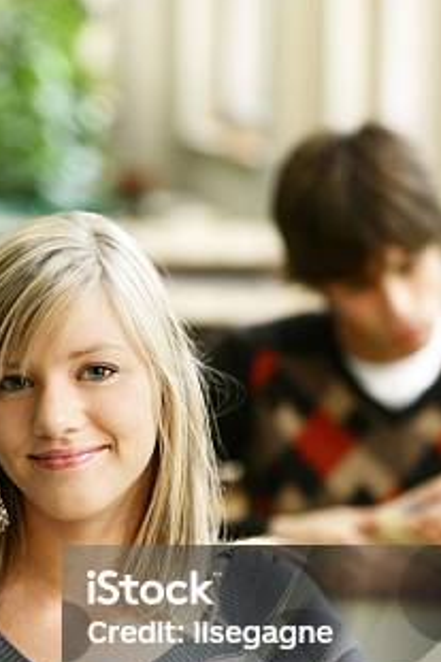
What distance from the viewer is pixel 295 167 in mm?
3708

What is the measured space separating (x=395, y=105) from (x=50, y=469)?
8228 millimetres

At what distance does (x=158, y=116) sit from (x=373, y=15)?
5127mm

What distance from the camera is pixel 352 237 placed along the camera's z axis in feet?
11.8

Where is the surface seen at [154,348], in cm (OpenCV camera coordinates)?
(-4, 1, 184)

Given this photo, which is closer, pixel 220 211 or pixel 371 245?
pixel 371 245

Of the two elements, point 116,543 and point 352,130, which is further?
point 352,130

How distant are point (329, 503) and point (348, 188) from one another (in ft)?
1.30

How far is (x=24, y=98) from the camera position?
10.7 metres

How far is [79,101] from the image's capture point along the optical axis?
11.3 meters

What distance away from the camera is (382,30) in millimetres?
9812

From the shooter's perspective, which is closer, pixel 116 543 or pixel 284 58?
pixel 116 543

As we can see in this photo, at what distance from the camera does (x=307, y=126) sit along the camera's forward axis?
10462mm

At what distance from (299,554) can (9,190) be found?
9130 mm

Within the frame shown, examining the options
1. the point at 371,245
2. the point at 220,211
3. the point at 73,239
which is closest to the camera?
the point at 73,239

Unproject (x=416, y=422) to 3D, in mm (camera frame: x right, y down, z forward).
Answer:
(230, 108, 3741)

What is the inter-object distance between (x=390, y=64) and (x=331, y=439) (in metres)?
6.18

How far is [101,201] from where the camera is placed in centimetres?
1145

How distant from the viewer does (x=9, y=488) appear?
1.86 m

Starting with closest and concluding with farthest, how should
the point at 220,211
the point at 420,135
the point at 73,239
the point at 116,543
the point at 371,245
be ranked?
the point at 116,543 → the point at 73,239 → the point at 371,245 → the point at 420,135 → the point at 220,211

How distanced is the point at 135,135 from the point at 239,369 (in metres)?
11.3

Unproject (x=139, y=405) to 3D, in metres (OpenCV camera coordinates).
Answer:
(-0.05, 0.04, 1.81)

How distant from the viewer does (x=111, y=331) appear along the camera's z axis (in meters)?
1.82
